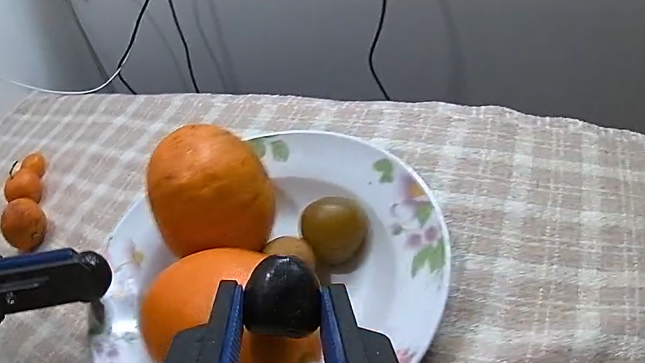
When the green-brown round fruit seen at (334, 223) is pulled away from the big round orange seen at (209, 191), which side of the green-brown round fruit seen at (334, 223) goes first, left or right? right
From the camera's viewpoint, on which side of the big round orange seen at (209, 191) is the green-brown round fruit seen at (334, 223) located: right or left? right
